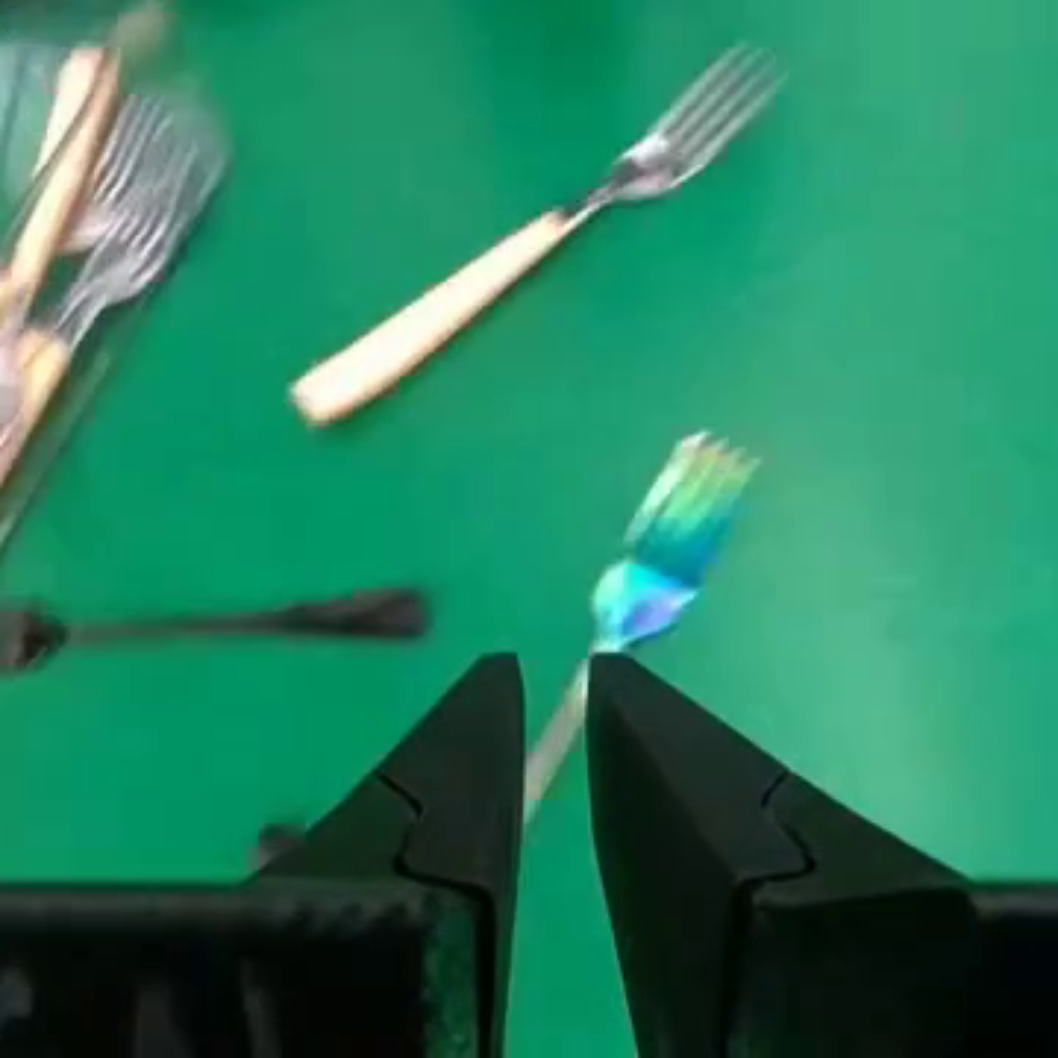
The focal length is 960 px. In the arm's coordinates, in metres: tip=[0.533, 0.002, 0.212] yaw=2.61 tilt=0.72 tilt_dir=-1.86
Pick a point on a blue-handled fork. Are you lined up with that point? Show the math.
Blue-handled fork: at (665, 545)
Where the gripper would land if lowered straight down: (623, 802)
Error right in the picture ≈ 0.019 m
Error up in the picture ≈ 0.082 m
Picture right, in the arm's axes = (cos(yaw), sin(yaw)) = (cos(2.61), sin(2.61)) = (-0.862, 0.507)
Picture up, in the arm's axes = (-sin(yaw), cos(yaw)) = (-0.507, -0.862)
Move = error right · picture right + error up · picture up = 0.019 · (-0.862, 0.507) + 0.082 · (-0.507, -0.862) = (-0.058, -0.061) m
Goal = tip + move = (0.533, 0.002) + (-0.058, -0.061) = (0.475, -0.059) m
Distance to move = √((-0.058)² + (-0.061)²) = 0.084 m
Lined up (within 0.02 m)? 0.084 ≥ 0.02, so no
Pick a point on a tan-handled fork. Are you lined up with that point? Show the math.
Tan-handled fork: at (506, 265)
Where the gripper would land if lowered straight down: (623, 802)
Error right in the picture ≈ -0.029 m
Error up in the picture ≈ 0.188 m
Picture right, in the arm's axes = (cos(yaw), sin(yaw)) = (cos(2.61), sin(2.61)) = (-0.862, 0.507)
Picture up, in the arm's axes = (-sin(yaw), cos(yaw)) = (-0.507, -0.862)
Move = error right · picture right + error up · picture up = -0.029 · (-0.862, 0.507) + 0.188 · (-0.507, -0.862) = (-0.070, -0.177) m
Goal = tip + move = (0.533, 0.002) + (-0.070, -0.177) = (0.463, -0.175) m
Distance to move = √((-0.070)² + (-0.177)²) = 0.190 m
Lined up (within 0.02 m)? 0.190 ≥ 0.02, so no
